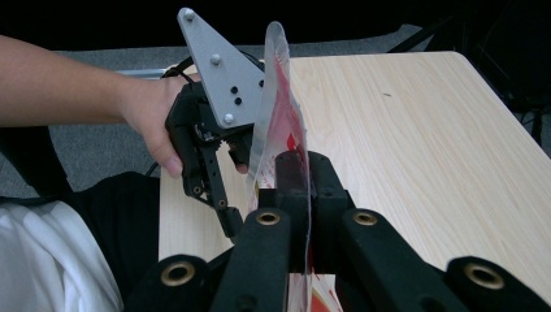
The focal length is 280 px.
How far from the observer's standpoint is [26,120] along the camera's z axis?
299 mm

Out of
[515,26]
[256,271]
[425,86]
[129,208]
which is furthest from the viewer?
[515,26]

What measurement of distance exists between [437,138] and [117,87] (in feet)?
1.49

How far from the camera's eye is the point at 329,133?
438mm

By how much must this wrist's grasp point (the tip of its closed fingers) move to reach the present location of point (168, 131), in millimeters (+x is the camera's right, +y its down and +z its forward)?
(-92, -25, 107)

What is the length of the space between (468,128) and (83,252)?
23.81 inches

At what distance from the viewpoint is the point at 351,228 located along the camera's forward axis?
0.07 m

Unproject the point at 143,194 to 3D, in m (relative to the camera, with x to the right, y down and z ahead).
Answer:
(-0.206, 0.061, 0.440)

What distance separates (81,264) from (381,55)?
59.2cm

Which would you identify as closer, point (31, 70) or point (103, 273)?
point (31, 70)

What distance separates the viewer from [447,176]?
414 mm

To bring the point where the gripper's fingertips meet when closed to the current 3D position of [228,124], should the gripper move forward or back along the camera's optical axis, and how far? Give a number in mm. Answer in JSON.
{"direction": "forward", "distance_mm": 77}

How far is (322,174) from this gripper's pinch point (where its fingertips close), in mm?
22

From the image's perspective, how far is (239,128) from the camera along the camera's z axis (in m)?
0.21

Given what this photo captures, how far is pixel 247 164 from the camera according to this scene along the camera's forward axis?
24.4 cm

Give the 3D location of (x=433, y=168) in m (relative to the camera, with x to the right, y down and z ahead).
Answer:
(0.236, 0.019, 0.419)

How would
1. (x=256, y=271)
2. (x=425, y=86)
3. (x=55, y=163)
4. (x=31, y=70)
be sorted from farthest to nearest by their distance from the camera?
(x=425, y=86)
(x=55, y=163)
(x=31, y=70)
(x=256, y=271)

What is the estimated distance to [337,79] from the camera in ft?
1.66

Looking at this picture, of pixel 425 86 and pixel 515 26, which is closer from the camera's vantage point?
pixel 425 86

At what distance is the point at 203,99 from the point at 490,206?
0.42 m

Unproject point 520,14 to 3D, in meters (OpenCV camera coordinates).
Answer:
(1.016, -0.582, 1.164)

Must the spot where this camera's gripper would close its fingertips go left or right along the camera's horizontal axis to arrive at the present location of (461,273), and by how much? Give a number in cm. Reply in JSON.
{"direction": "right", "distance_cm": 2.8}

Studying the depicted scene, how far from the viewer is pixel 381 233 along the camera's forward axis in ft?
0.21

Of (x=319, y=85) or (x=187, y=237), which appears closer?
(x=187, y=237)

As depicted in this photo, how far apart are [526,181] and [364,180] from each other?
25.4 cm

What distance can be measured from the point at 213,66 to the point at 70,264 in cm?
31.0

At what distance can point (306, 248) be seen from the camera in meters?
0.08
